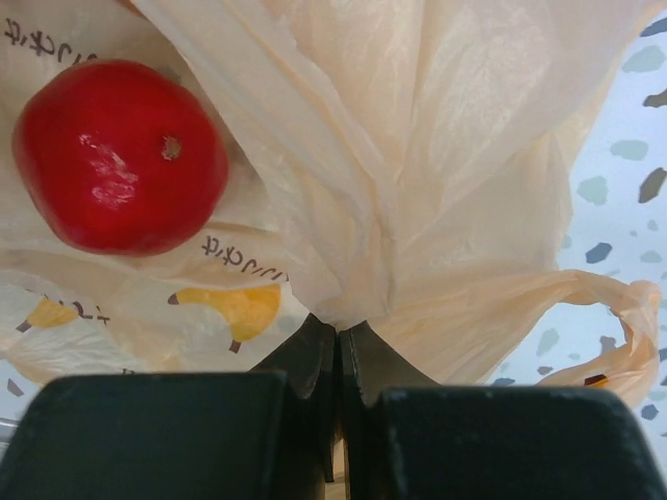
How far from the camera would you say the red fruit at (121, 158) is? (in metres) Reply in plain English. The red fruit at (121, 158) lies at roughly 0.14 m from the camera.
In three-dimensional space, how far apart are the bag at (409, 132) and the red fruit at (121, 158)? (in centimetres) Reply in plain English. The segment joining the bag at (409, 132) and the red fruit at (121, 158) has a length of 10 cm.
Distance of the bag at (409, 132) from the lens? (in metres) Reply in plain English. The camera is separated from the bag at (409, 132) by 0.16 m.
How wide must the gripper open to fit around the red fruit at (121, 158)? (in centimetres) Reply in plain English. The real-world width of the red fruit at (121, 158) is close to 7 cm.
